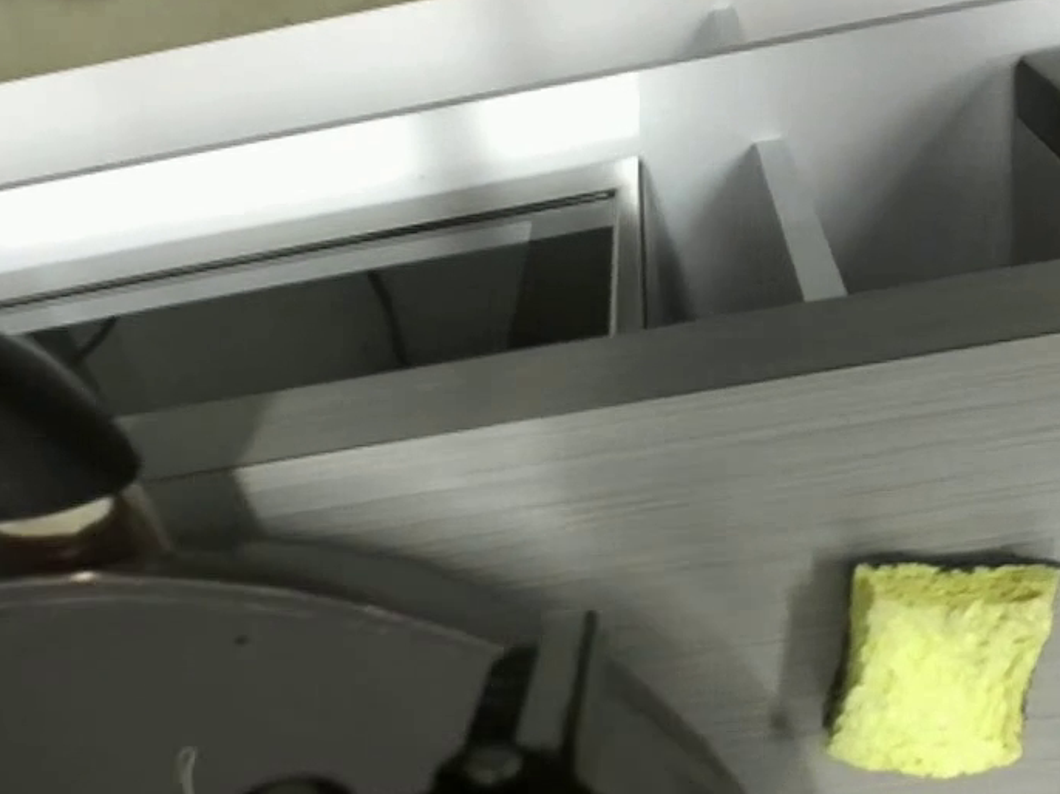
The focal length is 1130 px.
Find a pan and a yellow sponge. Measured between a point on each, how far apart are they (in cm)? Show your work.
Pan: pixel (54, 739), depth ≈ 32.0 cm
Yellow sponge: pixel (944, 671), depth ≈ 29.3 cm
Difference in the image plane ≈ 24.6 cm
Depth difference = 32.0 − 29.3 = 2.7 cm
Distance = √(difference in the image plane² + depth difference²) = √(24.6² + 2.7²) = 24.7 cm
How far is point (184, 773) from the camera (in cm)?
32.9
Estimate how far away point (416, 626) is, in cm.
23.4
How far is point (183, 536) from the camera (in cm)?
28.2
